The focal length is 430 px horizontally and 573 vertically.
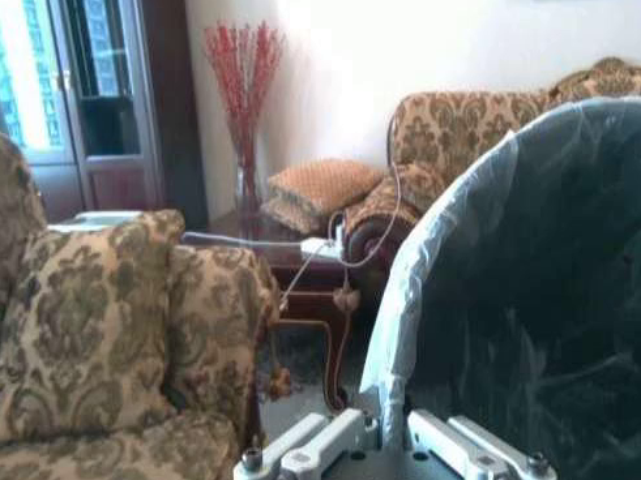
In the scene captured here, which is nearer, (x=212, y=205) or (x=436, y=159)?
(x=436, y=159)

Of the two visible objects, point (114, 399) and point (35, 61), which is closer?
point (114, 399)

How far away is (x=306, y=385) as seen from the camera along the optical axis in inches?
75.12

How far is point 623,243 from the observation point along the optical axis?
0.250 meters

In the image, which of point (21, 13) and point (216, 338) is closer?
point (216, 338)

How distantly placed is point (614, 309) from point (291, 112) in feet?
7.419

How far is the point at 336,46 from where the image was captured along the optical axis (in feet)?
7.558

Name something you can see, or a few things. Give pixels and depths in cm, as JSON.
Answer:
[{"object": "bag-lined trash bin", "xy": [588, 337], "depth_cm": 27.1}]

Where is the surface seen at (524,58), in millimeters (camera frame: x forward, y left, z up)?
(2061, -1027, 686)

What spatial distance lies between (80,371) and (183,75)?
5.590 ft

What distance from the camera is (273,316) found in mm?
1259

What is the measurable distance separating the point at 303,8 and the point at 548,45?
4.158ft

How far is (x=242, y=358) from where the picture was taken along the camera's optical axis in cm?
105.0

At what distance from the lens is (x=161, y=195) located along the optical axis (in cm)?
223.2

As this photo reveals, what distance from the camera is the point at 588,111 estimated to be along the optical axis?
212 mm

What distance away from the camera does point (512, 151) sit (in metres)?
0.215

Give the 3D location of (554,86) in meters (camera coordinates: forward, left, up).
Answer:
(1.987, -1.145, 0.563)

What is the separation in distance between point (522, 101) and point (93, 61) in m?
2.098
